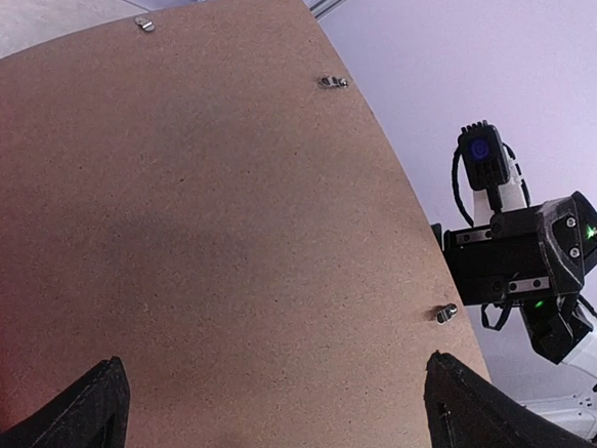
* **the brown board near <181, 209> relative to gripper (centimetres; positive means right and down and forward):** [-5, +0, +11]
